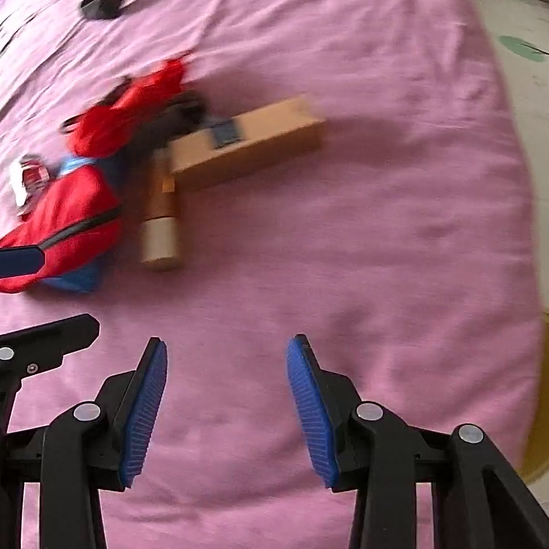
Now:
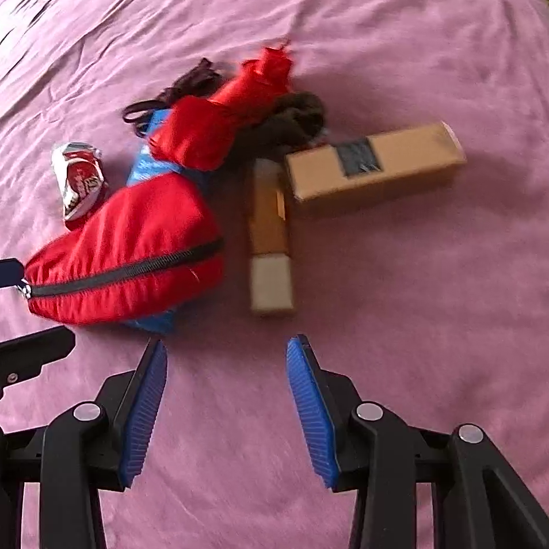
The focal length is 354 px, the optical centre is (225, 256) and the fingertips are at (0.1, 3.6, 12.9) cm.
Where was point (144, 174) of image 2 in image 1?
[68, 170]
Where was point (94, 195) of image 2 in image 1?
[39, 193]
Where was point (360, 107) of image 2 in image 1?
[247, 95]
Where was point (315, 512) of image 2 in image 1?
[209, 443]
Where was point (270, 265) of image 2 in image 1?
[157, 225]
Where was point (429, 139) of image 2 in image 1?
[288, 109]
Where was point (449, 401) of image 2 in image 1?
[324, 335]
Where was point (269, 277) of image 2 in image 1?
[155, 234]
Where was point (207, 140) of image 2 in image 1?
[106, 137]
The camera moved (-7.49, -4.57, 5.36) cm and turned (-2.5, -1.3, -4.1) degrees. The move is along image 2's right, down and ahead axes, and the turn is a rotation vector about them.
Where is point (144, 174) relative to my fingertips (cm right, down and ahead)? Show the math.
Same point in image 1: (68, 170)
Lens distortion: too large to triangulate
Estimated depth ≈ 25.5 cm
Right of the camera ≈ -6.0 cm
Down from the camera ≈ -6.2 cm
From the fingertips = (right, down, depth) - fingertips = (-6.0, -6.2, 25.5) - (0.1, 3.6, 12.9) = (-6.1, -9.8, 12.6) cm
Between the fingers? no
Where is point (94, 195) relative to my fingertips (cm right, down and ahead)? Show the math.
Same point in image 1: (39, 193)
Lens distortion: too large to triangulate
Estimated depth ≈ 30.3 cm
Right of the camera ≈ -12.0 cm
Down from the camera ≈ -5.5 cm
From the fingertips = (right, down, depth) - fingertips = (-12.0, -5.5, 30.3) - (0.1, 3.6, 12.9) = (-12.1, -9.1, 17.4) cm
Between the fingers? no
